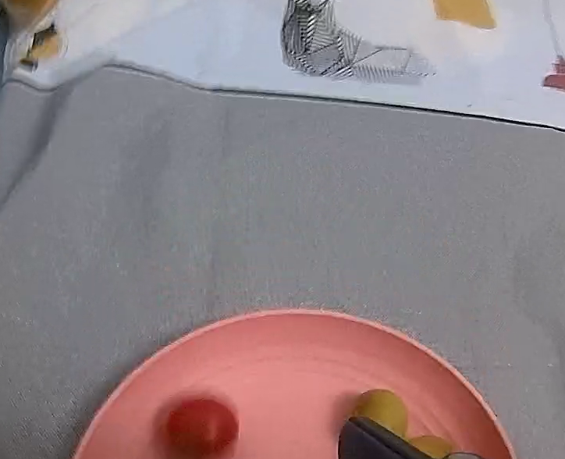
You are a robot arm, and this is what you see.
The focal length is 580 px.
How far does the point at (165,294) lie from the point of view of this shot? 28.6 cm.
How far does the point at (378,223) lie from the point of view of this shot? 34.4 cm.
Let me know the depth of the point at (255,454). 23.6 cm.
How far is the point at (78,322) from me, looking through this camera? 26.1 cm.
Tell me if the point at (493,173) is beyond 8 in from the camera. Yes.
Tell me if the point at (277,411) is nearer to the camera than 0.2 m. No.
